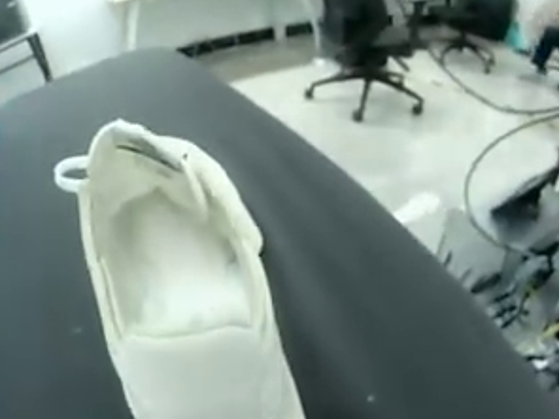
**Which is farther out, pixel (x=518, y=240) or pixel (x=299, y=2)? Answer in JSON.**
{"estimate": "pixel (x=299, y=2)"}

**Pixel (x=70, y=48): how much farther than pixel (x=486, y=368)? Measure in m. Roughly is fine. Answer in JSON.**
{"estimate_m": 2.3}

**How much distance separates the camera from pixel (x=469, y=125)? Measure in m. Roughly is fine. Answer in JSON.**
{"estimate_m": 2.1}

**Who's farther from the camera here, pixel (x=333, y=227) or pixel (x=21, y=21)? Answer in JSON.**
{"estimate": "pixel (x=21, y=21)"}

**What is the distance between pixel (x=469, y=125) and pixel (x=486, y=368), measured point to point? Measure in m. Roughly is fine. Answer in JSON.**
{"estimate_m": 2.2}

